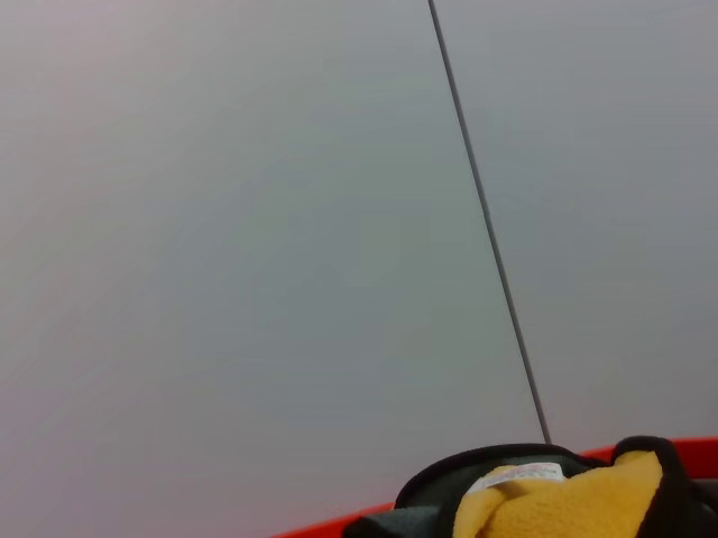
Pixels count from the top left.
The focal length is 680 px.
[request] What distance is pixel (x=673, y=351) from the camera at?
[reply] 54.1 cm
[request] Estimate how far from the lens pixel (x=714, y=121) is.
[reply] 57.0 cm
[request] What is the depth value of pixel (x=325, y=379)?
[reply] 50.0 cm
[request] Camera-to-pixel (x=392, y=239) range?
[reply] 52.7 cm
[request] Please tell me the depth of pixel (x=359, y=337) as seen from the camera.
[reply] 50.9 cm
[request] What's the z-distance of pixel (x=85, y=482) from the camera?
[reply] 46.4 cm
